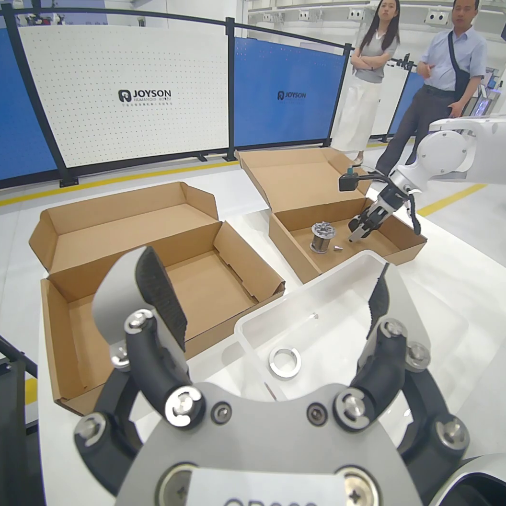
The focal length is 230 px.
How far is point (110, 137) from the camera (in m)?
1.767
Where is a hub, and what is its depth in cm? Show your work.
Pixel: (321, 235)
Opposite edges: (321, 253), (324, 222)
Span in the image = √((324 - 321)² + (253 - 222)²) = 31 px
True span ≈ 7.2 cm
Distance = focal length · true span / span in the image = 230 · 7.2 / 31 = 53.4 cm
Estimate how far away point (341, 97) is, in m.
2.369
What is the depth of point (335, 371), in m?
0.358
